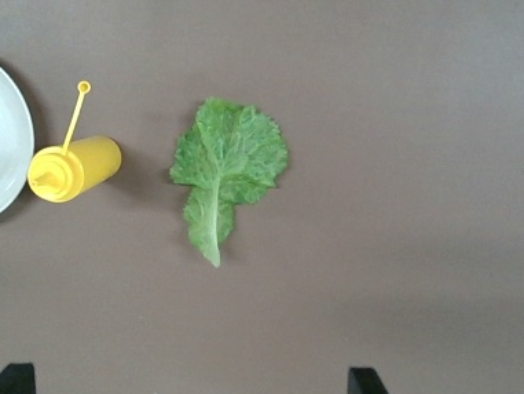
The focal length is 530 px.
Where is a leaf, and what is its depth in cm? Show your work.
Position in the image: (233, 156)
Endpoints: (185, 218), (262, 113)
Size in pixels = sqrt((262 - 185)^2 + (218 - 113)^2) = 130 px
True size ≈ 13.9 cm
Depth = focal length * true size / size in pixels = 530 * 13.9 / 130 = 56.7 cm
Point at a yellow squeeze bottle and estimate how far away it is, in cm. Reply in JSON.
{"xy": [68, 170], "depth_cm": 43.4}
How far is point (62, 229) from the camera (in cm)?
60.0
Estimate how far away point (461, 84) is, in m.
0.56
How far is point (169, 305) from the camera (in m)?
0.61
